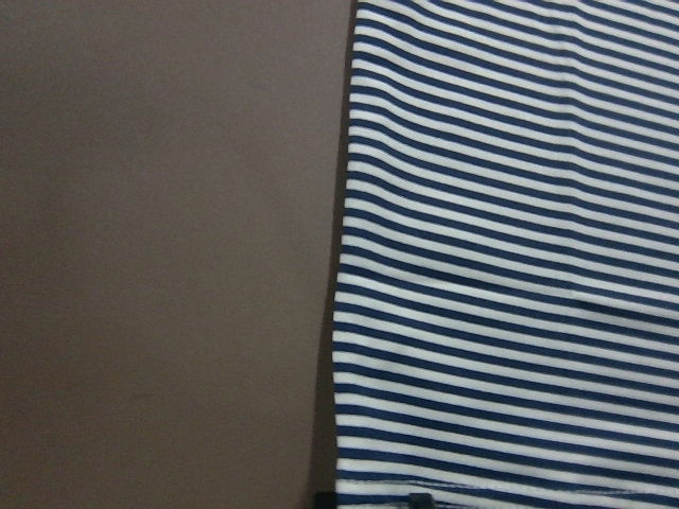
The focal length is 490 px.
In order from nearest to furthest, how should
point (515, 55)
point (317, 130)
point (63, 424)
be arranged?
point (63, 424), point (317, 130), point (515, 55)

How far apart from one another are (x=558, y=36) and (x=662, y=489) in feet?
0.593

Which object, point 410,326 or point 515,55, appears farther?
point 515,55

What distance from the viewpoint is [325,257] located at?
169 millimetres

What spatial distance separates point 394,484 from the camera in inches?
6.37

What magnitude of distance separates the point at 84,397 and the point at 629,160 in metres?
0.218

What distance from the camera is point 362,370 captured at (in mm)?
166

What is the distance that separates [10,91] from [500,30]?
0.182m

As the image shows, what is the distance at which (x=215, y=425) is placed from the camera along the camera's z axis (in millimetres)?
157

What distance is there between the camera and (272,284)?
16.5cm

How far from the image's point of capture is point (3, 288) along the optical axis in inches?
5.96

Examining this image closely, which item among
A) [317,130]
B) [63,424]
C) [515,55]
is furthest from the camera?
[515,55]

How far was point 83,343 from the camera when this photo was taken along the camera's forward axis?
0.503ft

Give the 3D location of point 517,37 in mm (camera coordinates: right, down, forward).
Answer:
(73, -90, 202)

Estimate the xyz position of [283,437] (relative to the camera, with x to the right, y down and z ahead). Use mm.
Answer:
(-18, 58, 159)

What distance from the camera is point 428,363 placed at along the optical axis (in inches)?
6.76

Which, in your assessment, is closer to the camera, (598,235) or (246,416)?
(246,416)

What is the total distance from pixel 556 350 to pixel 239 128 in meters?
0.139

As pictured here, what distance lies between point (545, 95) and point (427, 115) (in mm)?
52

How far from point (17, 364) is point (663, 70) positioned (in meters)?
0.269

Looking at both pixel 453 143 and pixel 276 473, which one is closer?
pixel 276 473

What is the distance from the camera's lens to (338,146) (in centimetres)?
17.5

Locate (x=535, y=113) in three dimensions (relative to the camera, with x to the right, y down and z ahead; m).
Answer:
(0.078, -0.057, 0.196)
